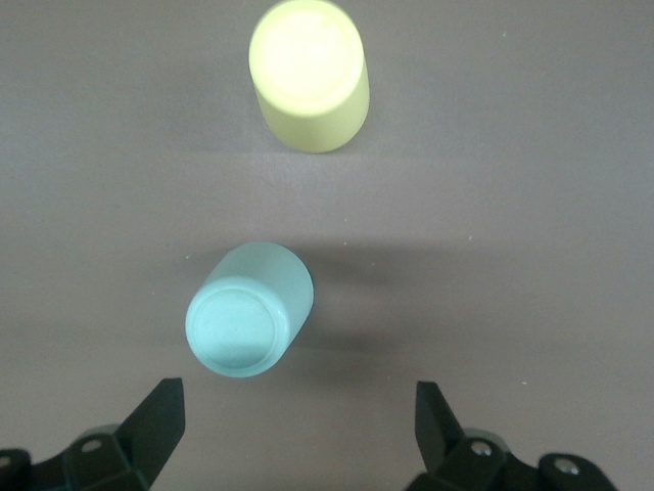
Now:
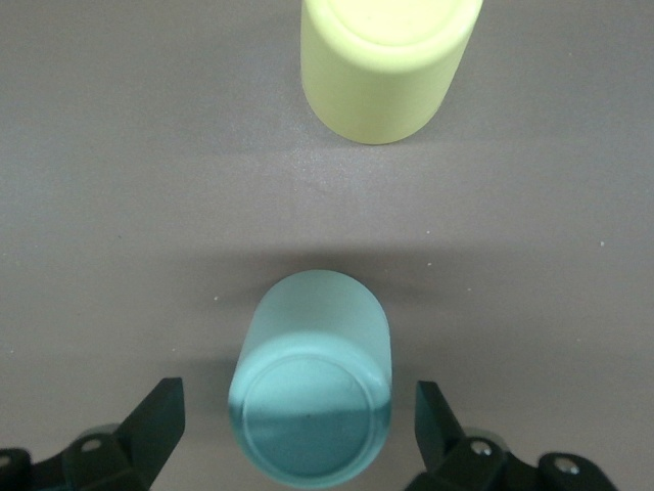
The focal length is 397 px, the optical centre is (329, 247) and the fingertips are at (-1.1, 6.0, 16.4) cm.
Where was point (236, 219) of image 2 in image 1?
[206, 199]
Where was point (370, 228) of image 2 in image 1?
[303, 214]
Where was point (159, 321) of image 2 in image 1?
[143, 272]
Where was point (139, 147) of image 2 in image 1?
[136, 140]
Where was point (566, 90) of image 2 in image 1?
[451, 124]
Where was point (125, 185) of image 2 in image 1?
[123, 168]
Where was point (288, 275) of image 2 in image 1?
[242, 243]
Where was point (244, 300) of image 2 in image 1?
[209, 259]
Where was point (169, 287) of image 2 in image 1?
[152, 247]
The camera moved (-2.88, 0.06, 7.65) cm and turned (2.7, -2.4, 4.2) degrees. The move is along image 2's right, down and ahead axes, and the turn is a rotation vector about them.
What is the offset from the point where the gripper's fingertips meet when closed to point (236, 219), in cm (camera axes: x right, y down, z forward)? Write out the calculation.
Match in image 1: (206, 199)
Lens distortion: small, but the parallax is too slight for a reliable depth
Depth by eye ≈ 20.8 cm
Right of the camera = (x - centre x) · depth / focal length = (236 - 329) · 20.8 / 397 = -4.9 cm
Down from the camera = (y - centre y) · depth / focal length = (219 - 247) · 20.8 / 397 = -1.5 cm
Offset = (right, down, depth) - fingertips = (-4.9, -1.5, 20.8) - (-1.1, 6.0, 16.4) = (-3.8, -7.5, 4.4) cm
If I closed now, would that point be between the fingertips? no
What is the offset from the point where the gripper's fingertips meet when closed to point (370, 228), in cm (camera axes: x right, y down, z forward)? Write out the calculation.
Match in image 1: (303, 214)
Lens distortion: small
With the camera's turn undone = (303, 214) rotated by (-2.7, 2.4, -4.2) degrees = (318, 234)
Parallax in x = 318 - 370 = -52 px
Pixels from centre = 318 - 329 = -11 px
Depth = (focal length · move right - pixels from centre · move ahead) / parallax = (397 · (-2.88) - (-11) · 7.65) / (-52) = (-1143.36 - (-84.15)) / (-52) = -1059.21 / (-52) = 20.4 cm
Right of the camera = (x - centre x) · depth / focal length = (370 - 329) · 20.4 / 397 = 2.1 cm
Down from the camera = (y - centre y) · depth / focal length = (228 - 247) · 20.4 / 397 = -1.0 cm
Offset = (right, down, depth) - fingertips = (2.1, -1.0, 20.4) - (-1.1, 6.0, 16.4) = (3.2, -7.0, 4.0) cm
If I closed now, would that point be between the fingertips? no
